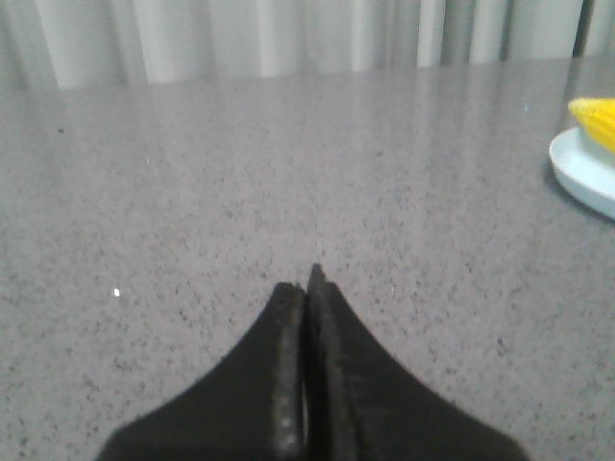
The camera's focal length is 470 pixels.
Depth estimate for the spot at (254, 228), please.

~319 millimeters

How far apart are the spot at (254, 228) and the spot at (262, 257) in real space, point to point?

~37 millimeters

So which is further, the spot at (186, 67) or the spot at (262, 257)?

the spot at (186, 67)

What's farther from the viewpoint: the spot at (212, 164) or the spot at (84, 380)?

the spot at (212, 164)

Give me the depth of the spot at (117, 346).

~229 millimeters

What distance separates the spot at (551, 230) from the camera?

~299 millimeters

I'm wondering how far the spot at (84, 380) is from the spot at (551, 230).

~275 millimeters

